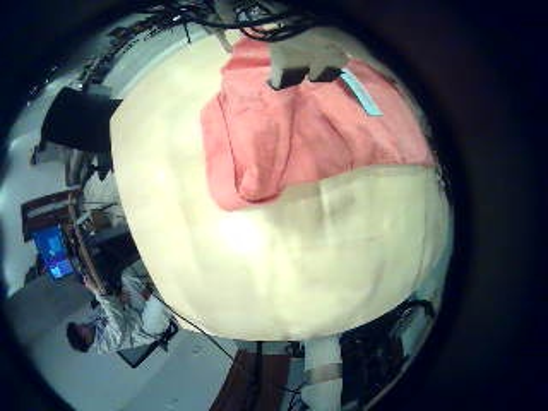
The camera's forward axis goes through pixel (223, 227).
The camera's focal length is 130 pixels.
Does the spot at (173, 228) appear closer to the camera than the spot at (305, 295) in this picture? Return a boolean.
False

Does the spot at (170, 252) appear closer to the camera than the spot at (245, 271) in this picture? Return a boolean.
False

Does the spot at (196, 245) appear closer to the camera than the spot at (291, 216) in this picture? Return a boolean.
False

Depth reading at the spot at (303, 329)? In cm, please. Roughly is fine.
20 centimetres.

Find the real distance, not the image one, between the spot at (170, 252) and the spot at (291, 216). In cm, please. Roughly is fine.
24 centimetres.

